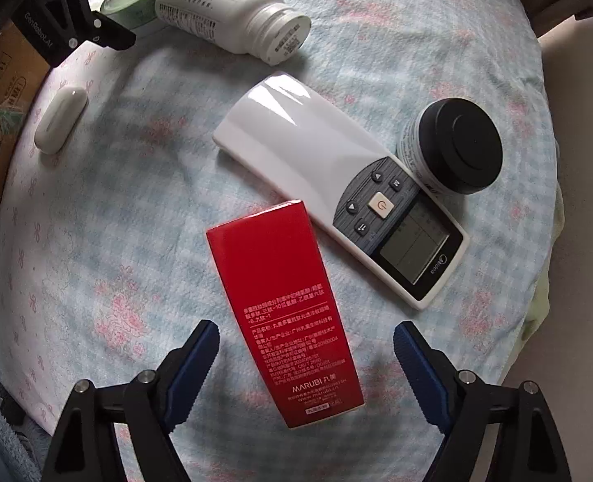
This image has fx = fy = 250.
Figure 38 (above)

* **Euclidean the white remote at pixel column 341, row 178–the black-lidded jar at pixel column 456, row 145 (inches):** 2.6
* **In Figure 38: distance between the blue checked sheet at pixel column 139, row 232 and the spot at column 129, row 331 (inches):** 2.9
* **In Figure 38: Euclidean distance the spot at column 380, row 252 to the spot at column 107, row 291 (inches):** 7.3
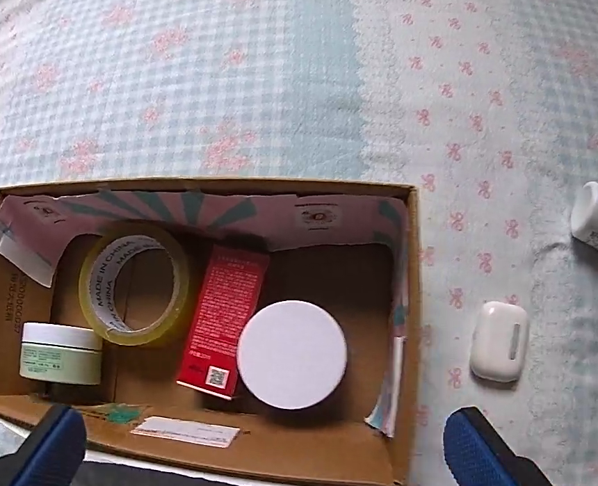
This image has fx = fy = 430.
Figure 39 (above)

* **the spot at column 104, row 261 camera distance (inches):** 10.6
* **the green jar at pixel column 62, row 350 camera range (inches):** 9.6
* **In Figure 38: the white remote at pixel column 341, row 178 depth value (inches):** 5.2
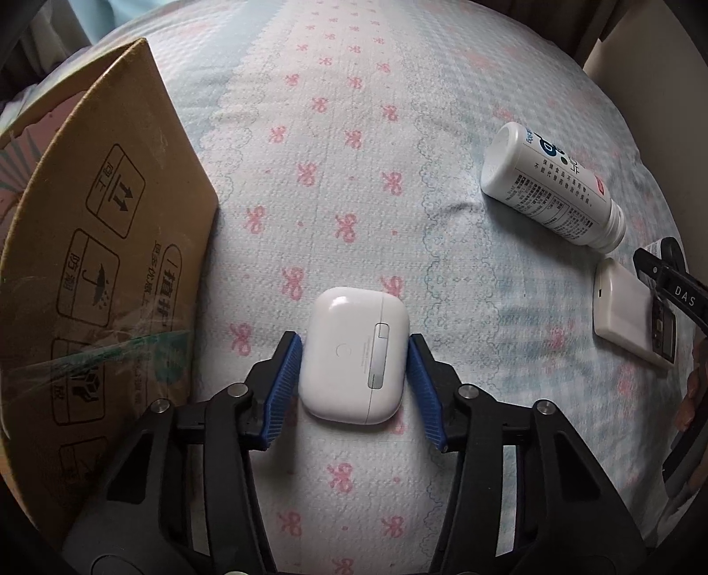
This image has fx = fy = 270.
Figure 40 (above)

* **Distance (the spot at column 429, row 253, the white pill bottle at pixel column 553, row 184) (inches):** 3.4
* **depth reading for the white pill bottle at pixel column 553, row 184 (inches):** 4.5
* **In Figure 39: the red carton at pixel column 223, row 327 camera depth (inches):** 10.1
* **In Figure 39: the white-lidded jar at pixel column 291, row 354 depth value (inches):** 8.9
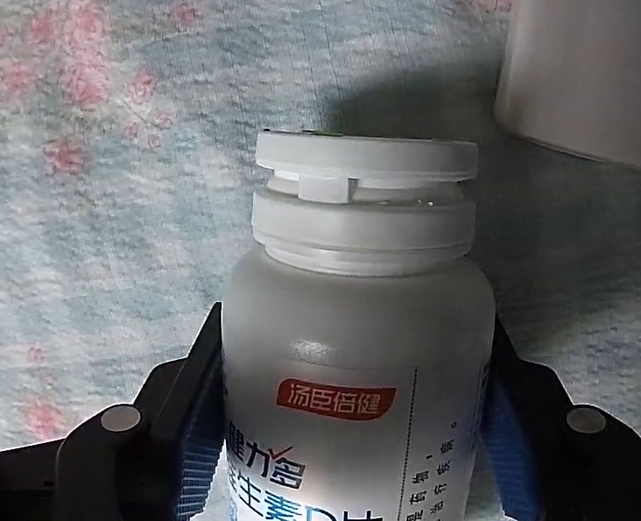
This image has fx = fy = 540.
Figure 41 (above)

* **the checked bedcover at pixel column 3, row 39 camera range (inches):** 4.5
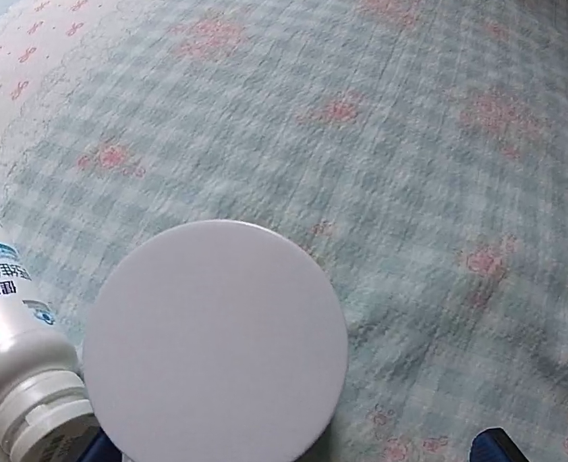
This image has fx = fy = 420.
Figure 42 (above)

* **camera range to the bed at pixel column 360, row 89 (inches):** 8.2
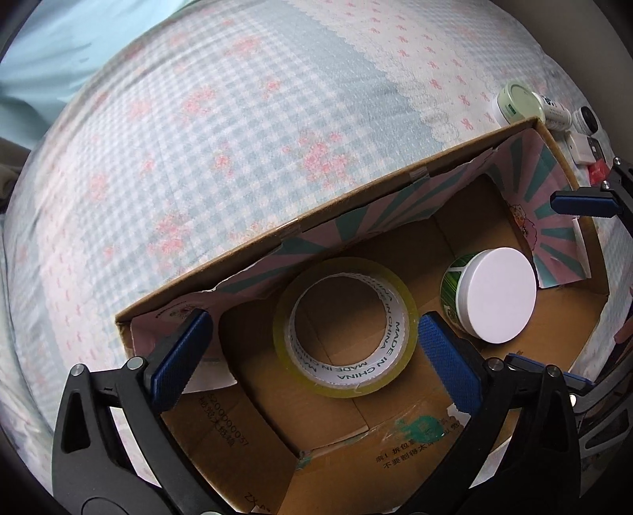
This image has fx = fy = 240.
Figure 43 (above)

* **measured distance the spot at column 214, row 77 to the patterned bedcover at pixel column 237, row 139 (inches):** 4.6
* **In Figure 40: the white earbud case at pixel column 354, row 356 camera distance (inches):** 4.2
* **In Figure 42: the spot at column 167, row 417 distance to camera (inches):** 3.3
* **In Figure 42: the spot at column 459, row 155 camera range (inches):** 7.6
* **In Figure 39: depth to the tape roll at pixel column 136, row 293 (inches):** 11.1
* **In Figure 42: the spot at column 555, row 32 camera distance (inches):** 10.3
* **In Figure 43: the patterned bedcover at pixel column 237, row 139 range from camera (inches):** 8.4
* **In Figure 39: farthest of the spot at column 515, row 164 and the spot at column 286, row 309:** spot at column 515, row 164
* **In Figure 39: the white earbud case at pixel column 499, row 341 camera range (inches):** 10.9
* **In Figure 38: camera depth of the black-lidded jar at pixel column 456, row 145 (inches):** 4.0
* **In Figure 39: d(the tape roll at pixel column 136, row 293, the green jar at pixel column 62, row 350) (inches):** 2.6
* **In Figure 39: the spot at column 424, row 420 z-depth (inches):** 10.5
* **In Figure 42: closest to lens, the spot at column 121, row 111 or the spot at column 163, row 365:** spot at column 163, row 365
